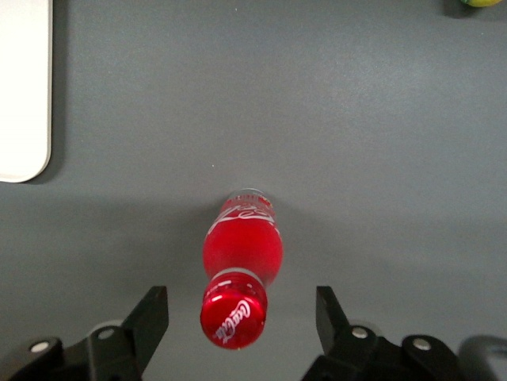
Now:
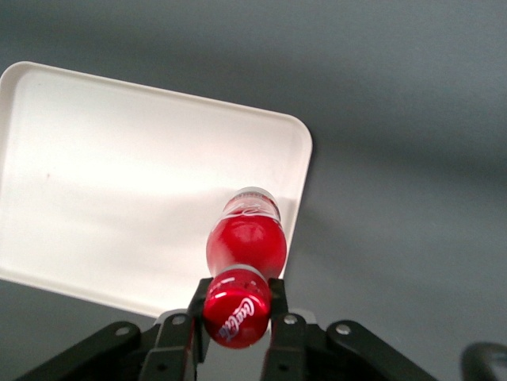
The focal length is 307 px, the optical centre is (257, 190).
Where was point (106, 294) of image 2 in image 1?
out of view
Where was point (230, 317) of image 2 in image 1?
moved
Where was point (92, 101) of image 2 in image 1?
out of view
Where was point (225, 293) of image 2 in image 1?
moved
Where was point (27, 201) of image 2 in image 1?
out of view
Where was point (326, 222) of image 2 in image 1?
[98, 19]
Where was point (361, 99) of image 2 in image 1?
out of view
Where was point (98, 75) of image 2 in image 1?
out of view
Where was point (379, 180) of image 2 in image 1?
out of view
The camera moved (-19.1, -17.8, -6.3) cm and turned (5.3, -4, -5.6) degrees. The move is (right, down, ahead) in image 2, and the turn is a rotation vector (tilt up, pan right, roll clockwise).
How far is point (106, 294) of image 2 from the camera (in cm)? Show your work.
Same point in image 1: out of view, so can't triangulate
Estimated depth ≈ 37.8 cm
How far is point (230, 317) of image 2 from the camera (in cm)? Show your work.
Same point in image 1: it moved, so can't triangulate
Estimated depth ≈ 11.8 cm
